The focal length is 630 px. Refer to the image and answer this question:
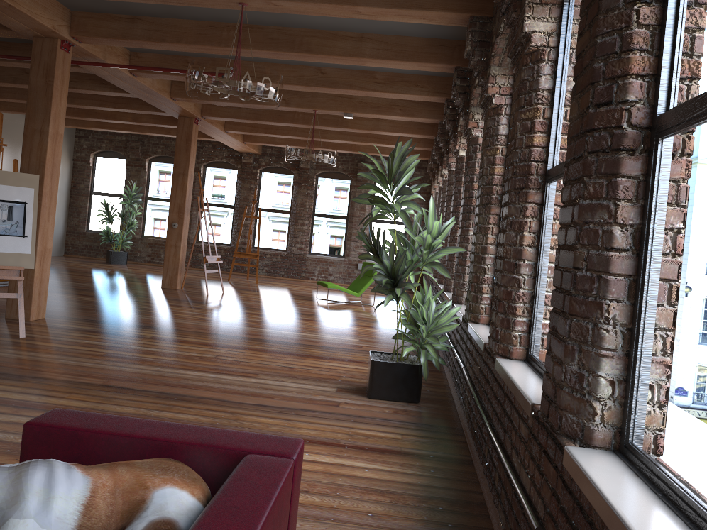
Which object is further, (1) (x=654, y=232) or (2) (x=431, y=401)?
(2) (x=431, y=401)

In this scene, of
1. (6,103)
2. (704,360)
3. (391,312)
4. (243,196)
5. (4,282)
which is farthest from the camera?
(243,196)

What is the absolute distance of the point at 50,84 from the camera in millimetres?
6742

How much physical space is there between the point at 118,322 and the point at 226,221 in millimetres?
9063

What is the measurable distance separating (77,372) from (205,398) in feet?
3.79

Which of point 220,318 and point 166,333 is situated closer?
point 166,333

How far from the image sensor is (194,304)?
9513 millimetres

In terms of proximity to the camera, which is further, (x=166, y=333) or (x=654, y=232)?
(x=166, y=333)

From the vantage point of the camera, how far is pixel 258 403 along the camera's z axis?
4.60 m

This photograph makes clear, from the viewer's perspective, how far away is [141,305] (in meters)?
8.90

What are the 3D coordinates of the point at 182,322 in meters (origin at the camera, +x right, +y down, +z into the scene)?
(-2.11, 0.70, 7.79)

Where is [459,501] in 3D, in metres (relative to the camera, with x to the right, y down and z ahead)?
(0.53, 1.18, 3.21)

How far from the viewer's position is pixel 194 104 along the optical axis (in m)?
10.7

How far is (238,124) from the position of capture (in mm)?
12518

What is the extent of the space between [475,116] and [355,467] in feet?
13.1

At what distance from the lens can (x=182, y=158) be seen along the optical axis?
36.6 ft

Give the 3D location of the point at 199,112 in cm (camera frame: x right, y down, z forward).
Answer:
(-272, -269, 1099)

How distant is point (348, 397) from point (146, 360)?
1.90 m

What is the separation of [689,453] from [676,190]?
2.29ft

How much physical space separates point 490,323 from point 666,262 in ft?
6.60

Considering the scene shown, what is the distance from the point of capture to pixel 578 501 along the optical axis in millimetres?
1842

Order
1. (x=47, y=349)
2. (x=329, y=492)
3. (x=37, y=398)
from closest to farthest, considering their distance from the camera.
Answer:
(x=329, y=492) → (x=37, y=398) → (x=47, y=349)

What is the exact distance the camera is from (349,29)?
6.38m
